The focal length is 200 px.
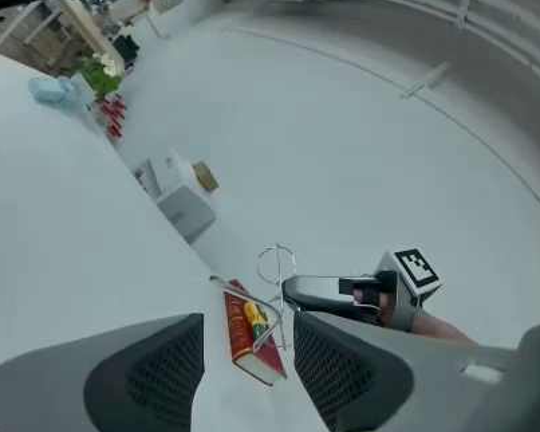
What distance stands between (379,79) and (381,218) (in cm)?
100.9

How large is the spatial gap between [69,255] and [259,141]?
3.427ft

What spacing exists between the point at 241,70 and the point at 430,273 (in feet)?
6.362

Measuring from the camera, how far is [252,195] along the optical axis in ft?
3.114

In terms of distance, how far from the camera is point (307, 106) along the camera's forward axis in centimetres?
113.8

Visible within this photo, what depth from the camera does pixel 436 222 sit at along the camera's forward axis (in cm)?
70.8

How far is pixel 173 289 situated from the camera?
36.9 cm

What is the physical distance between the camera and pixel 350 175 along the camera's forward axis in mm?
880

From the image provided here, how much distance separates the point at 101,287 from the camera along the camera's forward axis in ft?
0.675

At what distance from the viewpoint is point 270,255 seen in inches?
31.68

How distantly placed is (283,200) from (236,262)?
33.7cm

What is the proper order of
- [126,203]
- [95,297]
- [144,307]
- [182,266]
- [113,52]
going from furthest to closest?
[113,52]
[182,266]
[126,203]
[144,307]
[95,297]

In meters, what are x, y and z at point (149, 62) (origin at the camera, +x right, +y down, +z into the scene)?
(-1.955, -2.564, 2.538)

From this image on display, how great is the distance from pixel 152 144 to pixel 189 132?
0.353 m

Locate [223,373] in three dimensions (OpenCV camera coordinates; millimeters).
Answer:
(-84, 300, 324)

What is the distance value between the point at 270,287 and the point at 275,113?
0.998 metres

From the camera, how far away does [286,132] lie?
3.547 ft

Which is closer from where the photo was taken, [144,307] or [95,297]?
[95,297]

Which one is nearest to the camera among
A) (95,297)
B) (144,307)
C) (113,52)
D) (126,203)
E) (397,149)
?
(95,297)

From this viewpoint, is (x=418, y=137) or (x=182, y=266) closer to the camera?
(x=182, y=266)

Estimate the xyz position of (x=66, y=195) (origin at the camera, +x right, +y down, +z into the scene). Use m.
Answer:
(-0.304, -0.030, 0.220)

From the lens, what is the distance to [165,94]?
172.4cm
